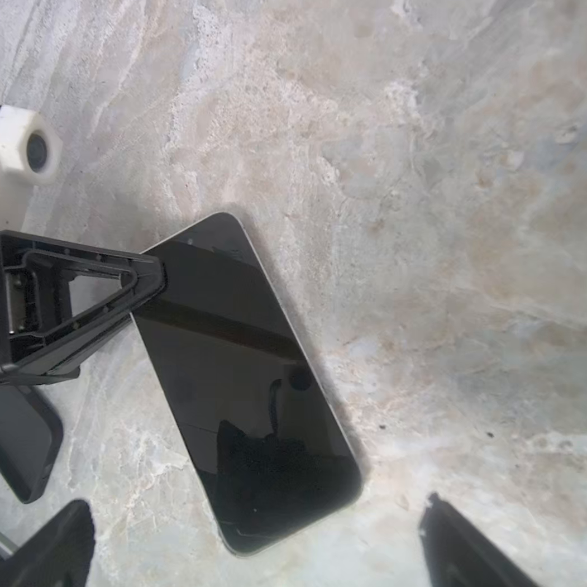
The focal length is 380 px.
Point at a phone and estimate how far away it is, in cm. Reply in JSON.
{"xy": [273, 459], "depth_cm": 18.7}
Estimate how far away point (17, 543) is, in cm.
31.3
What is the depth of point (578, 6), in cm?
13.4
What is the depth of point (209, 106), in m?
0.211
